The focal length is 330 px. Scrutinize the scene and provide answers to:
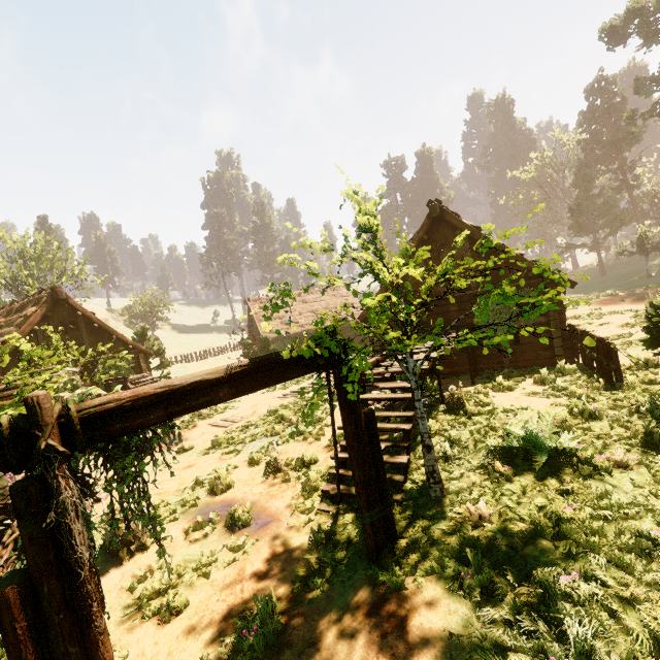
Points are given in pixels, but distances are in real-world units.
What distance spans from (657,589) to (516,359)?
39.0ft

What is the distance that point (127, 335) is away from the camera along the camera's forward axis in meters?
63.2

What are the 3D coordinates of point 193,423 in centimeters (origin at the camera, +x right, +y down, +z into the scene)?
(-601, 410, 1451)

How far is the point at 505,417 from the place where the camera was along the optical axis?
794 cm

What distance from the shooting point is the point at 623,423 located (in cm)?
664

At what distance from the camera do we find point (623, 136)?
3984 centimetres

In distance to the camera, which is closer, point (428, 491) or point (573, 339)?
point (428, 491)

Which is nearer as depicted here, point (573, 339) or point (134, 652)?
point (134, 652)

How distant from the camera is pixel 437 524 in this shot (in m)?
5.32

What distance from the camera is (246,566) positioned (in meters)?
5.70

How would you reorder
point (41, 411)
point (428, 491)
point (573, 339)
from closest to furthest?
1. point (41, 411)
2. point (428, 491)
3. point (573, 339)

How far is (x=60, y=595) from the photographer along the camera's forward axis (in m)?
2.79

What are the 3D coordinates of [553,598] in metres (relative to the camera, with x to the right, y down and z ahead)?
(2.47, 2.97, 3.65)

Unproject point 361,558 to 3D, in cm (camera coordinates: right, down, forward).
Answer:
(49, 357, 516)

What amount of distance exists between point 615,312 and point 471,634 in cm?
2251

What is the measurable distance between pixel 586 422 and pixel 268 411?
35.6 feet

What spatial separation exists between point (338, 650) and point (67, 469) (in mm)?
3580

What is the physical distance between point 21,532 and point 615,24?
155ft

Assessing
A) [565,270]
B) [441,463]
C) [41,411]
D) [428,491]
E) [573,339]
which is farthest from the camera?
[565,270]

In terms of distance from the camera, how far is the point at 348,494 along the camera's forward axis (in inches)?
260

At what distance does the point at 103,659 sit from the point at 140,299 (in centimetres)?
5544

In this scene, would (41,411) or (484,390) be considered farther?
(484,390)

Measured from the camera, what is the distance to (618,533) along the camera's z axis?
4.30 m
